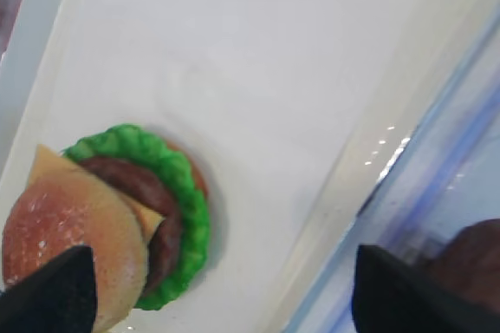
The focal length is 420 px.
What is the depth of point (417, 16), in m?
0.219
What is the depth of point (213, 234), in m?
0.280
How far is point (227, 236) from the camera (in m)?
0.276
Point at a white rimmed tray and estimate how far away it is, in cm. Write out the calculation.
Location: (162, 61)
Endpoints: (48, 47), (340, 234)
Size in pixels = sqrt((340 - 48)^2 + (234 - 47)^2) = 347 px
Actual size: about 23.5 cm
Depth = focal length * actual size / size in pixels = 420 * 23.5 / 347 = 28.4 cm
